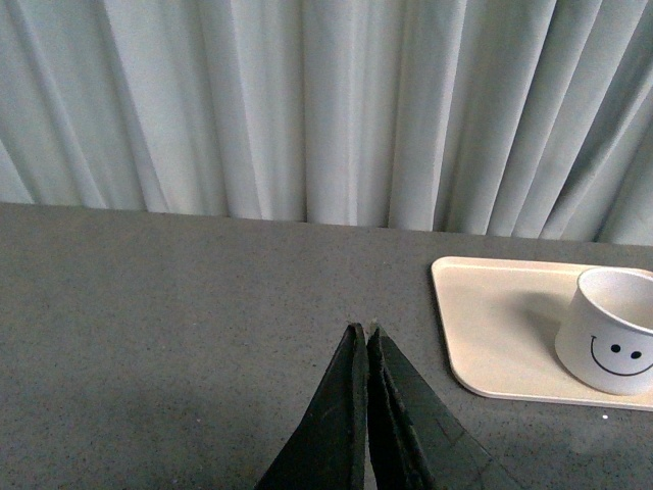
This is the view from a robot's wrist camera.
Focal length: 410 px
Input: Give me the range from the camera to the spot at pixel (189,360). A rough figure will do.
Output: 40 centimetres
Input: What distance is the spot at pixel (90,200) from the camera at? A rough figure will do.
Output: 68 centimetres
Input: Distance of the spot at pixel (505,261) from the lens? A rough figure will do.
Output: 55 centimetres
